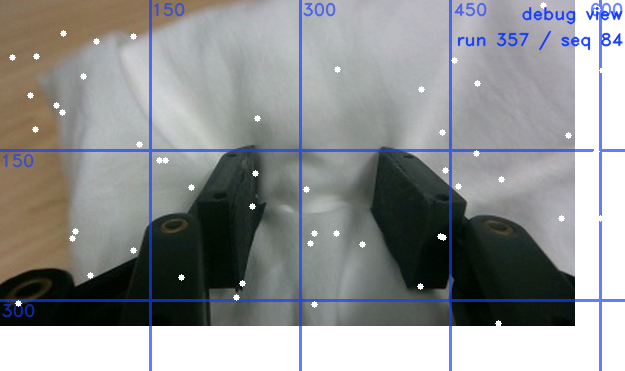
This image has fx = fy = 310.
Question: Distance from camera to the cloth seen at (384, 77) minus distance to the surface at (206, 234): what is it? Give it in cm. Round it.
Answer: 5cm

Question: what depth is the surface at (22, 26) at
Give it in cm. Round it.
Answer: 23cm

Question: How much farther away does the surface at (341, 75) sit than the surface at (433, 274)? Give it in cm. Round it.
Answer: 5cm

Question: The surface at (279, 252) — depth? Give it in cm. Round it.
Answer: 11cm

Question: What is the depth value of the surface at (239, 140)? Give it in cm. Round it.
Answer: 13cm

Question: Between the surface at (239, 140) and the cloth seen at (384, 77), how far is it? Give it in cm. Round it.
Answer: 6cm

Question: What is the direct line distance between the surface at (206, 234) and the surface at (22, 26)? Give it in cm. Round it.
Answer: 26cm

